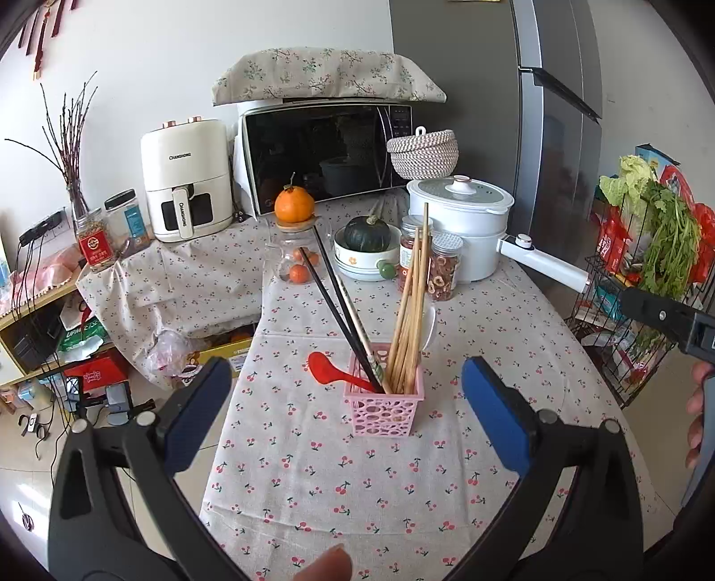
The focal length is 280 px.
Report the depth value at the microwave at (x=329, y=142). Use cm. 59.9 centimeters
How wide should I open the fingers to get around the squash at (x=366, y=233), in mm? 98 millimeters
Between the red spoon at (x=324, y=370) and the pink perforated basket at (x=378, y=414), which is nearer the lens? The red spoon
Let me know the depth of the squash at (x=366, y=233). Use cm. 54.8 centimeters
